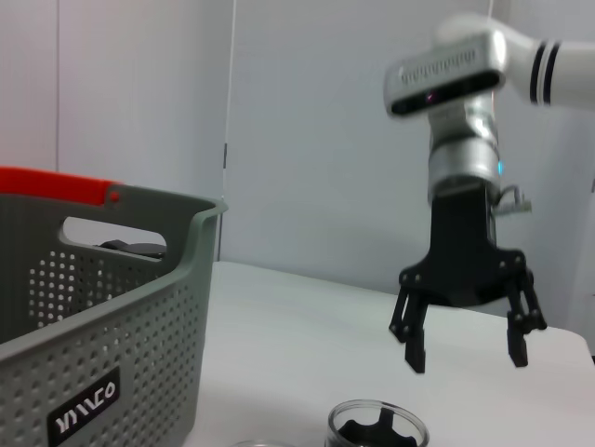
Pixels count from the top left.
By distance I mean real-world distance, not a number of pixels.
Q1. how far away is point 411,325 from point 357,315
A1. Around 36.6 centimetres.

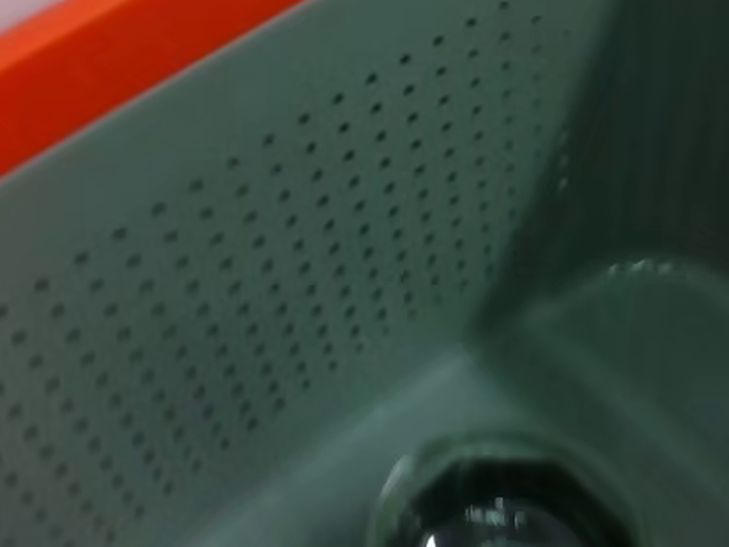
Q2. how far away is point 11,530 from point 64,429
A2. Around 3.3 centimetres.

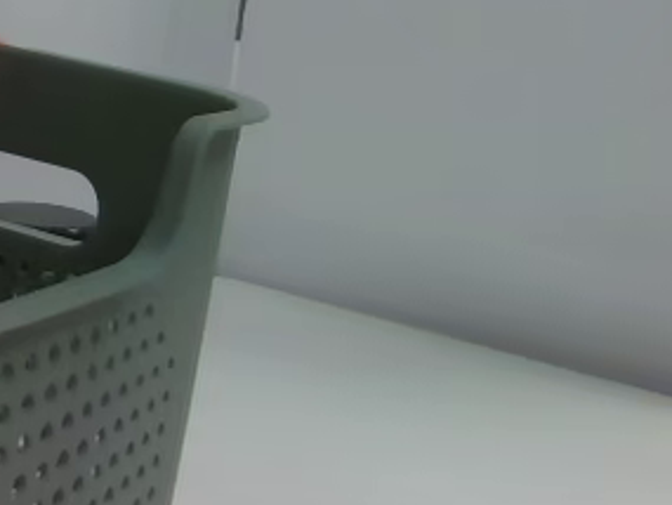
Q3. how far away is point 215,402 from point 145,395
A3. Around 35.5 centimetres.

